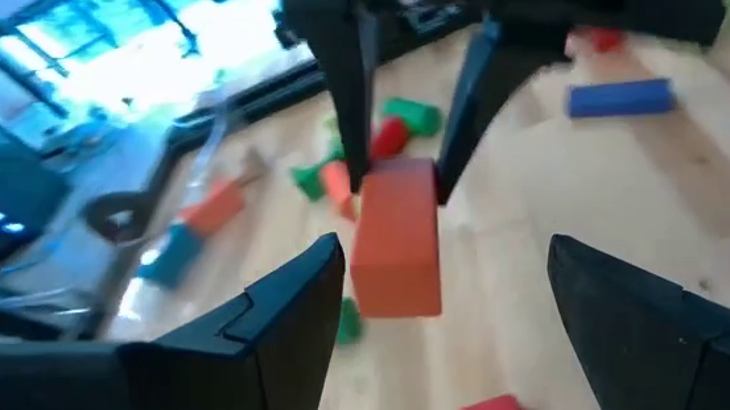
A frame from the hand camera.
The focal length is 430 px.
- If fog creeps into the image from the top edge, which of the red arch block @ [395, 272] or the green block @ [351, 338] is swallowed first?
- The red arch block
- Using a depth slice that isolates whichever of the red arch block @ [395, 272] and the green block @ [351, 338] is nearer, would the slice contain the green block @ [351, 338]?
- No
